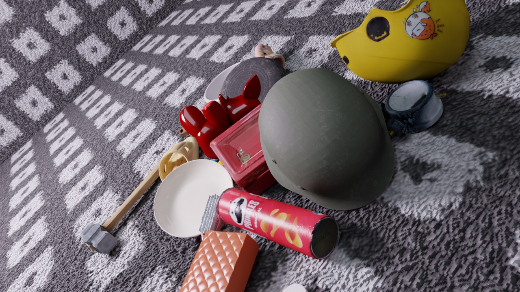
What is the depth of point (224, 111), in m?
0.784
